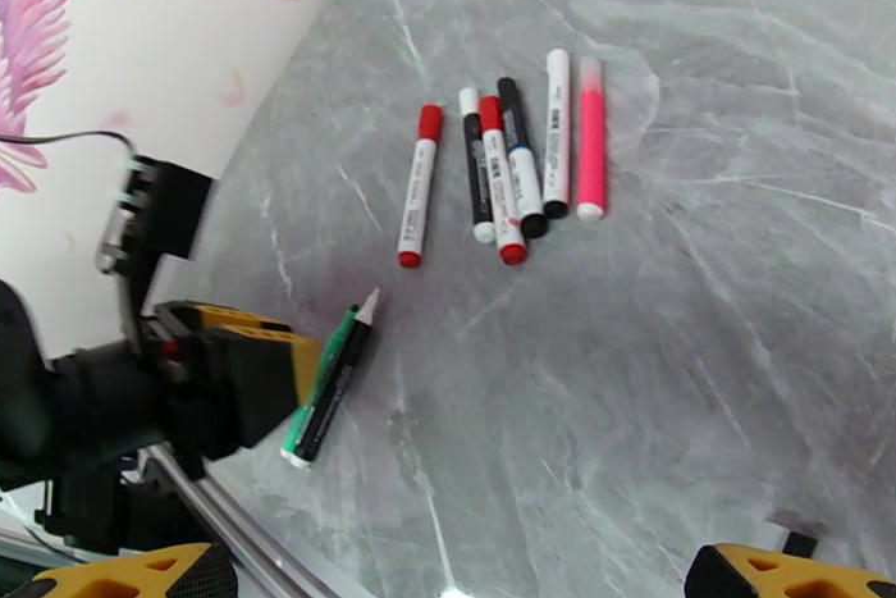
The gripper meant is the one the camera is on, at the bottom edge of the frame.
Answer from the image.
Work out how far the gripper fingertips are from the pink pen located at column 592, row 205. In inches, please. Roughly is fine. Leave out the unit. 10
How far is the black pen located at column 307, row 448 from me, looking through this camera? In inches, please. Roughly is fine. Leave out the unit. 14
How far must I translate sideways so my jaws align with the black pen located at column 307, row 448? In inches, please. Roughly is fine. 4 to the left
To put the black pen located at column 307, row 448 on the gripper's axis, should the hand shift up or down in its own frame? down
